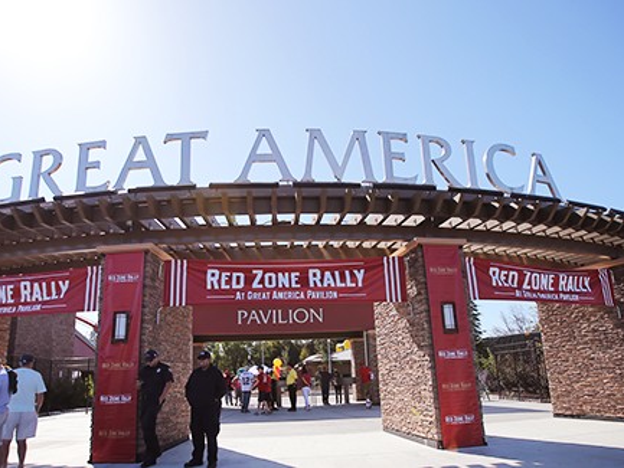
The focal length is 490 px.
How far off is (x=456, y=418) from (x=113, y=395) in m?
5.74

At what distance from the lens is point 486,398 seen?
20.0 meters

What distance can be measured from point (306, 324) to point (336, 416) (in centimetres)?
386

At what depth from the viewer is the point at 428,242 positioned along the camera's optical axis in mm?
9160

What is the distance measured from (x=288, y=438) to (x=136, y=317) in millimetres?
3975

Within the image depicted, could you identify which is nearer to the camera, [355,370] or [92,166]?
[92,166]

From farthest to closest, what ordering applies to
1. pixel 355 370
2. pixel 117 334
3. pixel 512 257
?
pixel 355 370 → pixel 512 257 → pixel 117 334

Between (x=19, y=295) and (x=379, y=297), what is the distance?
691cm

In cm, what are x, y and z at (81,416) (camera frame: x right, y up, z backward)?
(-836, -663, -1738)

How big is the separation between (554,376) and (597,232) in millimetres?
4175

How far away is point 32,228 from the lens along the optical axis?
8.82 meters

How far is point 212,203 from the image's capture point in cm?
863

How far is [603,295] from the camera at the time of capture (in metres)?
11.3

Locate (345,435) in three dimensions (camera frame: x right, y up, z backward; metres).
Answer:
(0.66, -4.07, -9.83)

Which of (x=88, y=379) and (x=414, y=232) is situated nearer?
(x=414, y=232)

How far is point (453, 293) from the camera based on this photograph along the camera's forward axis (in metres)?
9.04

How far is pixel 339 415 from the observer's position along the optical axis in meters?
14.2

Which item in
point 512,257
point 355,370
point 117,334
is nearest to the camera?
point 117,334

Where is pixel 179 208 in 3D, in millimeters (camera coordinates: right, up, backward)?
(-2340, 457, -8507)

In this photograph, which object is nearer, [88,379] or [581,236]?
[581,236]

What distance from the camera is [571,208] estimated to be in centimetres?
958

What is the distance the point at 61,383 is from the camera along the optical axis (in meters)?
21.1

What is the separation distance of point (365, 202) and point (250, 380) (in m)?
10.3
